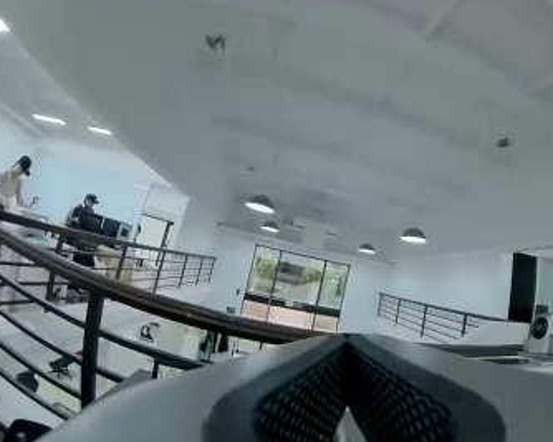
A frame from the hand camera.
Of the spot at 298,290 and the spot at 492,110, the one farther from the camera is the spot at 298,290.
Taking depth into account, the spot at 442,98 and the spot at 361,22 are 1.46 metres apart.
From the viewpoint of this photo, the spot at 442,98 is 2.53 metres away.
